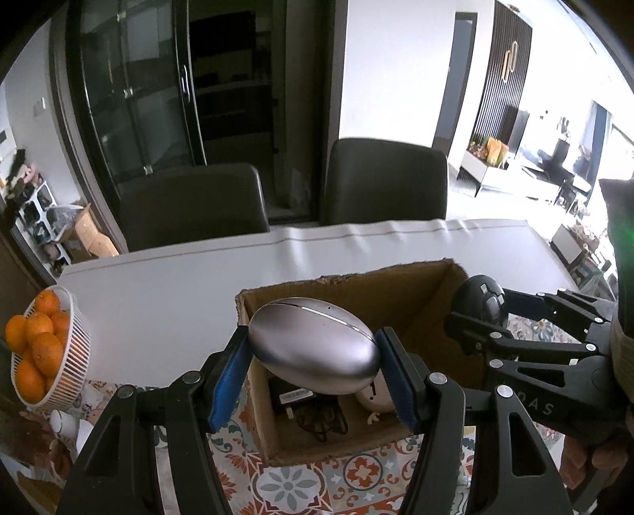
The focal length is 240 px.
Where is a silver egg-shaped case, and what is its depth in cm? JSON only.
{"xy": [312, 350], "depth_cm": 9.3}
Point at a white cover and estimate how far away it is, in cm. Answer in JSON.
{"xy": [178, 293], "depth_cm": 38.7}
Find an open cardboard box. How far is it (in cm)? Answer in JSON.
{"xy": [356, 287], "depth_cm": 24.0}
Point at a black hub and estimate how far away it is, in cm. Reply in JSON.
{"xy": [480, 298], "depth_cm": 14.0}
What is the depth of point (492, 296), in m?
0.141
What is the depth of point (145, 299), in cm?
37.2
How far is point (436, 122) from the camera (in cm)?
111.8
